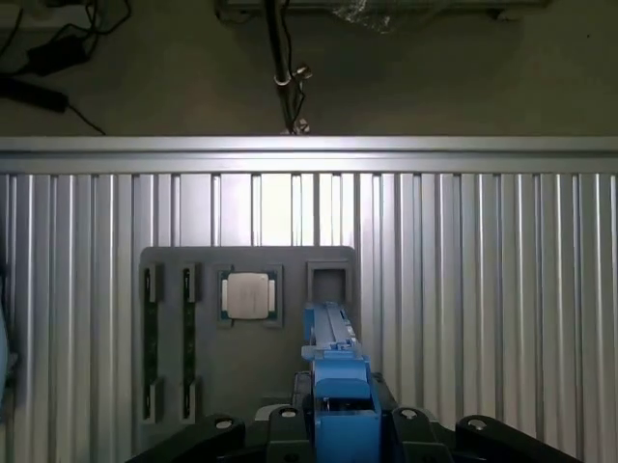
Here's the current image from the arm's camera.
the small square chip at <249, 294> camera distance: 0.35 metres
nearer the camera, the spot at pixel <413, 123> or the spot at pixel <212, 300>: the spot at pixel <212, 300>
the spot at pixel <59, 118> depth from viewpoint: 1.20 metres
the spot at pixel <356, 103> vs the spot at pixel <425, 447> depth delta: 1.12 metres
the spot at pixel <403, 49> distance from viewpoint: 1.22 metres
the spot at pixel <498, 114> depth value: 1.22 metres
